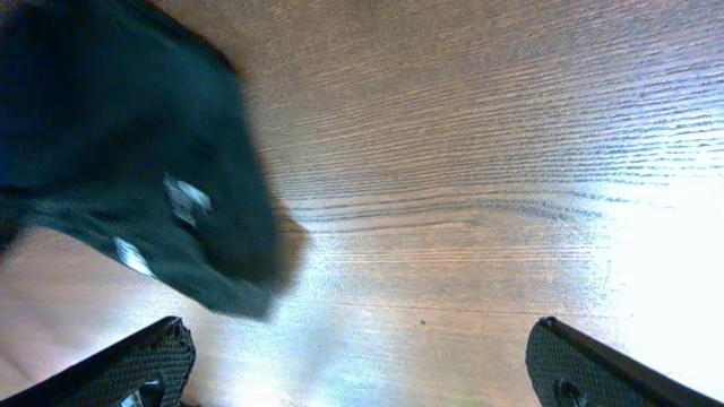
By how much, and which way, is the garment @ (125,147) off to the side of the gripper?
Left by 0.18 metres

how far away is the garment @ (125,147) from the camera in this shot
Approx. 0.28 metres

